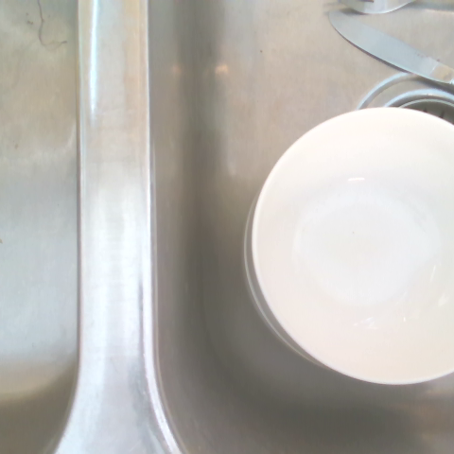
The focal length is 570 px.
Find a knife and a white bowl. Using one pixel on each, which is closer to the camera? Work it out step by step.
Knife: at (425, 65), depth ≈ 41.7 cm
White bowl: at (385, 243), depth ≈ 35.0 cm
Comparison: 35.0 < 41.7
Closer to the camera: white bowl
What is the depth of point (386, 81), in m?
0.42
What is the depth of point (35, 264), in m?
0.41
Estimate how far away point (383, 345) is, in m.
0.32
